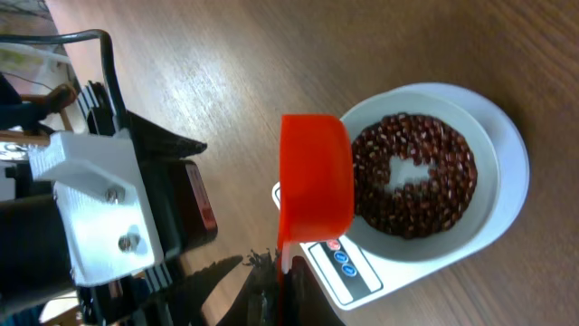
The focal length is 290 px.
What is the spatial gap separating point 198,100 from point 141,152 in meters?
0.325

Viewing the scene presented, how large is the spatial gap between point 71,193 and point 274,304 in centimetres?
11.8

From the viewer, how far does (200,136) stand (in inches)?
16.81

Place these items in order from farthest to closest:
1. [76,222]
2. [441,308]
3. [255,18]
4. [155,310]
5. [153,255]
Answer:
[255,18] → [441,308] → [155,310] → [76,222] → [153,255]

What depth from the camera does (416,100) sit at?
0.211 metres

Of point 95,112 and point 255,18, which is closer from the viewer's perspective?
point 95,112

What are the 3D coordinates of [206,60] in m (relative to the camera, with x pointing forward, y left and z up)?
(0.418, 0.114, 0.146)

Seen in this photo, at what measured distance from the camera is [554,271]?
228 millimetres

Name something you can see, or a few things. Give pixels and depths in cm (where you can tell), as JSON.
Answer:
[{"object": "small white bowl", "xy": [486, 196], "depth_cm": 19.3}, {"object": "red scoop", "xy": [315, 181]}]

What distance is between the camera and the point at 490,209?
0.180m

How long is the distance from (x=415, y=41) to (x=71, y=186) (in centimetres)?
29.2

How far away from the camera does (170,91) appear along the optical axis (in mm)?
459

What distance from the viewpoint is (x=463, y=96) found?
0.226 meters

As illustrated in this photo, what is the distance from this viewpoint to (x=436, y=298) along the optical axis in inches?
10.64

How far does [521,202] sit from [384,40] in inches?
7.32

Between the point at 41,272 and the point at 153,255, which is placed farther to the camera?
the point at 41,272

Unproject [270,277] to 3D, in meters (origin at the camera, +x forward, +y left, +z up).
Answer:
(0.076, 0.004, -0.030)

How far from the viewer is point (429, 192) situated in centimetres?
23.0
